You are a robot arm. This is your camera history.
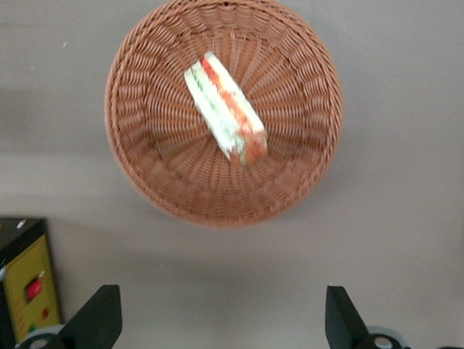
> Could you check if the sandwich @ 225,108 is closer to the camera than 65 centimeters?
Yep.
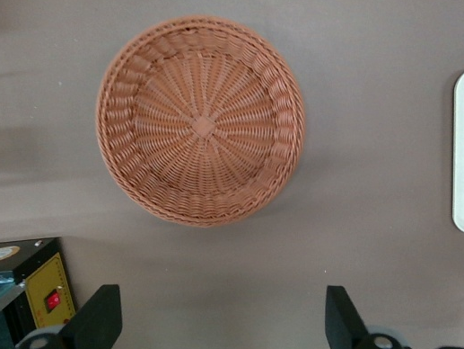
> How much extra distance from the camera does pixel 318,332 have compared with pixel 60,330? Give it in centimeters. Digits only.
50
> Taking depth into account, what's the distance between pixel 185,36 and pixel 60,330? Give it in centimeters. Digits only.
44
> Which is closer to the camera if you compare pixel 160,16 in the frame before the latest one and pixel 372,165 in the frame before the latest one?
pixel 160,16 in the frame before the latest one
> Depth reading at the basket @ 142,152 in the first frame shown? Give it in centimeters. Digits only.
48
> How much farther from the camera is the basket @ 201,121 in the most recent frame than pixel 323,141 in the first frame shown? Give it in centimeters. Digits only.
9
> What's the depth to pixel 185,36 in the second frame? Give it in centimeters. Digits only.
48
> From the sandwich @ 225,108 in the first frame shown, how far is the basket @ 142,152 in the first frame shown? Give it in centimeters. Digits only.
15
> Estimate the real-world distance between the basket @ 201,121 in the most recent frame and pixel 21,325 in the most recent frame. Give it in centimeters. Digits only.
38
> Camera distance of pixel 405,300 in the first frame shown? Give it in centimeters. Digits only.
56
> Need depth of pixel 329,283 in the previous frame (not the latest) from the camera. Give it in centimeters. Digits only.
56
